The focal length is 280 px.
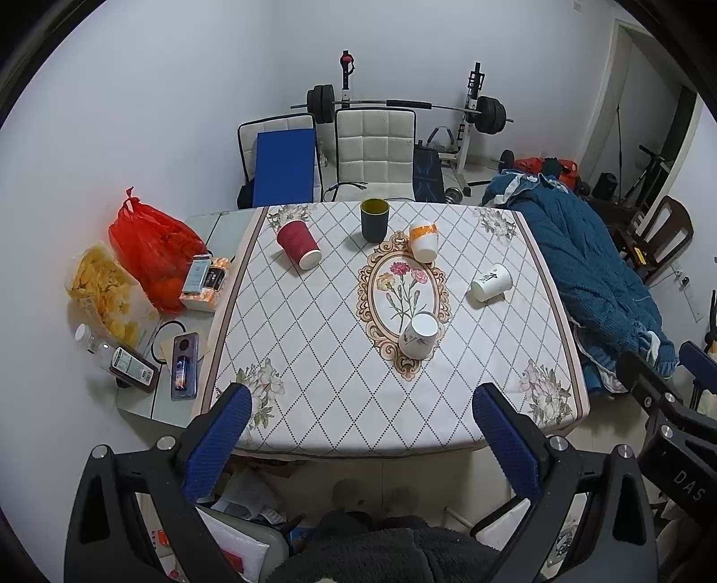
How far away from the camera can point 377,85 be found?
67.50 inches

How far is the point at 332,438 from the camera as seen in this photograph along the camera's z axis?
461 mm

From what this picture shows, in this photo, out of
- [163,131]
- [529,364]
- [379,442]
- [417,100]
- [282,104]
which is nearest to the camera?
[379,442]

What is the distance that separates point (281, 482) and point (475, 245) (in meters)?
1.186

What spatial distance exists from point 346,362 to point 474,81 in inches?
87.01

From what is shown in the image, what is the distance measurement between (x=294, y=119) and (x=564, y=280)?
1.583 m

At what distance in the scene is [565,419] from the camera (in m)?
0.443

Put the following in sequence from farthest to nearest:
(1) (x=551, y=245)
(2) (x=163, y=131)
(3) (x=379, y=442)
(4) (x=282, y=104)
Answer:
(4) (x=282, y=104) > (1) (x=551, y=245) > (2) (x=163, y=131) > (3) (x=379, y=442)

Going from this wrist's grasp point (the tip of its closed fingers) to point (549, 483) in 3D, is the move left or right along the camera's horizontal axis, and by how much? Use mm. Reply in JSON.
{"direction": "right", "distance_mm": 52}

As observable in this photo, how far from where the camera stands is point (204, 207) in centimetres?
94.3

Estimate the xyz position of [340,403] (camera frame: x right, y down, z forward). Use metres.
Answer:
(-0.038, 0.189, 0.499)

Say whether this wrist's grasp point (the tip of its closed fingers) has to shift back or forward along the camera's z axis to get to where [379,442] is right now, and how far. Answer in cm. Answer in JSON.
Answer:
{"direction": "forward", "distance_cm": 32.4}

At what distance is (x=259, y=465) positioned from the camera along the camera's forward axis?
98.9 cm

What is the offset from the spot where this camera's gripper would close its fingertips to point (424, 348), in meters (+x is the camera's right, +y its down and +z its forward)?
(0.123, 0.049, 0.380)

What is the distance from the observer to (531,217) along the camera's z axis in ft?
4.655

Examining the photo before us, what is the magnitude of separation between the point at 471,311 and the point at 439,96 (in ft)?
7.100

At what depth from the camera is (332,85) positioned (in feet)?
5.135

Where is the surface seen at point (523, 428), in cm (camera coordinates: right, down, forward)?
(5.5, 4.1, 7.3)

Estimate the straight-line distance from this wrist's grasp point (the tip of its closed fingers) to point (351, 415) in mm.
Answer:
395

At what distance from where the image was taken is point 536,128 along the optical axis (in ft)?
6.074

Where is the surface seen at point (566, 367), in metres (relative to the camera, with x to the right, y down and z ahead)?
(0.495, 0.152, 0.510)

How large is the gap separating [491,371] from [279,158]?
4.076 ft

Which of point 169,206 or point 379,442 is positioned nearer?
point 379,442

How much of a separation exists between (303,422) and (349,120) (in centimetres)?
130.2

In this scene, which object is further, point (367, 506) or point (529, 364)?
point (367, 506)

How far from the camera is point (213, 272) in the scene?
61.2 centimetres

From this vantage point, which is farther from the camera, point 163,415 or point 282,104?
point 282,104
